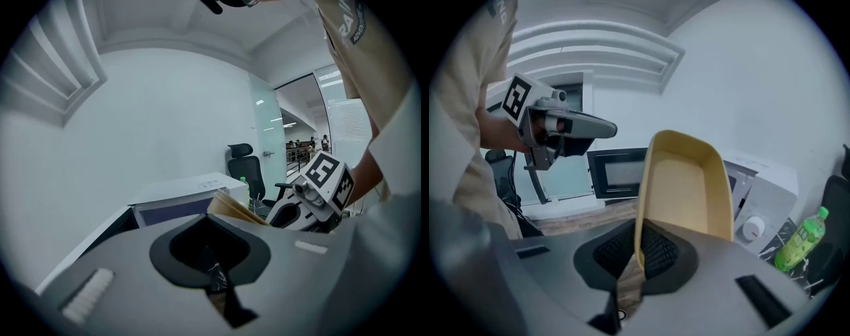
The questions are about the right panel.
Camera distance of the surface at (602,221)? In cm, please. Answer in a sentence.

Looking through the camera, the surface at (602,221) is about 111.5 cm away.

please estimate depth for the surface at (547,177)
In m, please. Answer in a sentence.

Measured from the camera, the surface at (547,177) is 1.201 m away.

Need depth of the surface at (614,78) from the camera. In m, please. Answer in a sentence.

From where the picture was taken, the surface at (614,78) is about 0.976 m away.

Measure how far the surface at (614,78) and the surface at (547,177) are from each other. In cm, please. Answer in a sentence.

In the real scene, the surface at (614,78) and the surface at (547,177) are separated by 166.6 cm, point to point.

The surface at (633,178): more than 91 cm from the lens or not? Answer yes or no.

No.

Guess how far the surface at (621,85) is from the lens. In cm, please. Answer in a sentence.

Relative to the camera, the surface at (621,85) sits at a depth of 103.5 cm.

